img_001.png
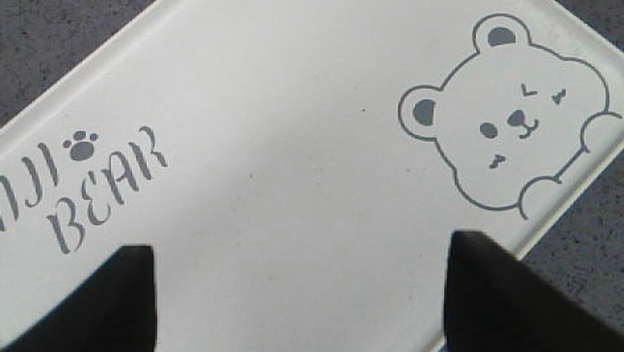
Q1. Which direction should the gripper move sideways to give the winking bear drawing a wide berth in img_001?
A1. left

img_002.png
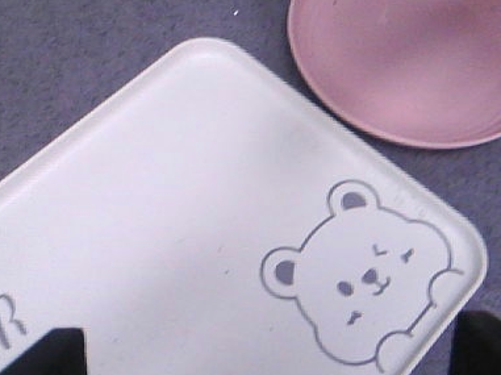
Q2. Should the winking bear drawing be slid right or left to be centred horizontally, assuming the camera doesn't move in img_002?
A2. left

